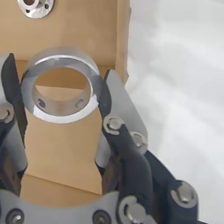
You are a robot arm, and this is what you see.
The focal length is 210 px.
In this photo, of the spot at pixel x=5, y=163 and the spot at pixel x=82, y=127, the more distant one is the spot at pixel x=82, y=127.
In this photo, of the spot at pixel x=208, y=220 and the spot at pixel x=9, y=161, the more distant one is the spot at pixel x=208, y=220.
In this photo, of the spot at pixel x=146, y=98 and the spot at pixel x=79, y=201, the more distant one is the spot at pixel x=79, y=201.
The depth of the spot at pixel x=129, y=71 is 11.3 inches.
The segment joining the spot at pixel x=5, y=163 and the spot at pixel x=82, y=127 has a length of 7.9 inches.
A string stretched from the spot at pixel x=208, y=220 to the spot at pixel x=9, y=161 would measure 16.0 inches.
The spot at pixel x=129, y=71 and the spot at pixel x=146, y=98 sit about 1.8 inches from each other.
